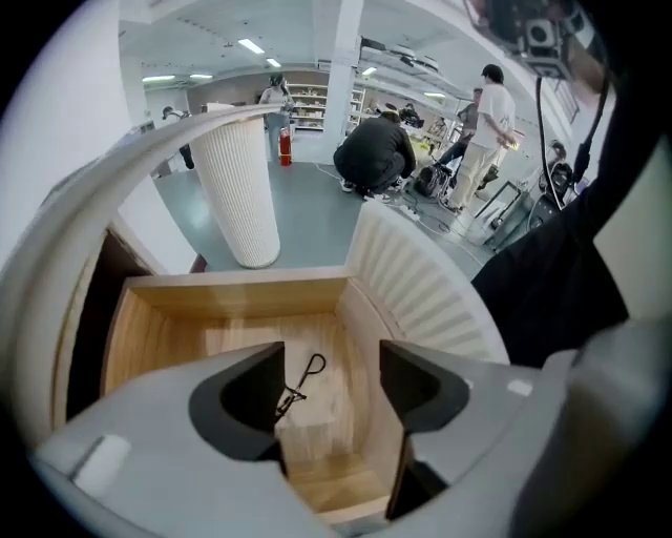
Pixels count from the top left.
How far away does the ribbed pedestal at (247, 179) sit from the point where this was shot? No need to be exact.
Its depth is about 51 centimetres.

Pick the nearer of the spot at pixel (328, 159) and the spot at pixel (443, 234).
The spot at pixel (443, 234) is closest.

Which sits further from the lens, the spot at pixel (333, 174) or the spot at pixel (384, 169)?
The spot at pixel (333, 174) sits farther back.

